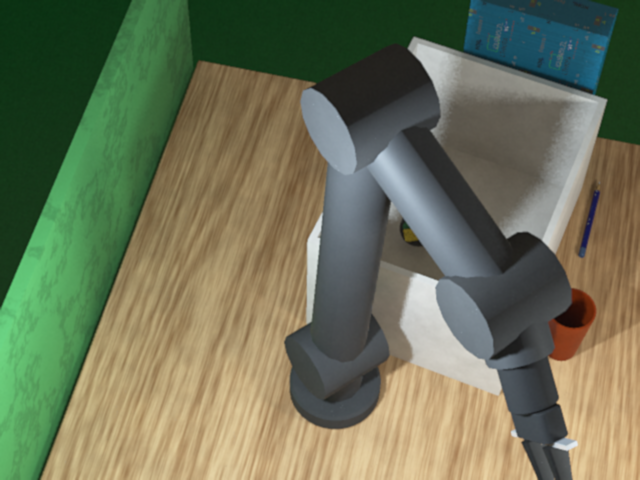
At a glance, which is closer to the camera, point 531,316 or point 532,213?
point 531,316

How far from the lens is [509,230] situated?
219.3 centimetres

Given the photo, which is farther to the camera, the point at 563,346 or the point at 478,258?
the point at 563,346

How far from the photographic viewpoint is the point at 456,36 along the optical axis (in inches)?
141.08

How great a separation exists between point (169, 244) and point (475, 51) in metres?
0.55

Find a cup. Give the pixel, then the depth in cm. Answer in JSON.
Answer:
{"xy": [572, 320], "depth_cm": 206.1}

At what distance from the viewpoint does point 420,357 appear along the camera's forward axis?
204.0 cm

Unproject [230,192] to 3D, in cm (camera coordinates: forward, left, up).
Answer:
(222.9, 14.0, 7.5)

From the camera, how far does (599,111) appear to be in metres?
2.05

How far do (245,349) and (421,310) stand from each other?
0.29m

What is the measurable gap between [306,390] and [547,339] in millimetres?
567

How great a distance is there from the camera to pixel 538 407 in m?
1.51

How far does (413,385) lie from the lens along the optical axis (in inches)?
80.43

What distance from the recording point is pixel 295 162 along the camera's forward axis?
7.426ft

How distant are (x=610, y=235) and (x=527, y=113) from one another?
23.5 cm

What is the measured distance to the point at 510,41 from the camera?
2.07 metres

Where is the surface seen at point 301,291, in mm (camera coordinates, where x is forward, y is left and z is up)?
(2129, 28, -77)

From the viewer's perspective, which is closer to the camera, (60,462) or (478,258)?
(478,258)
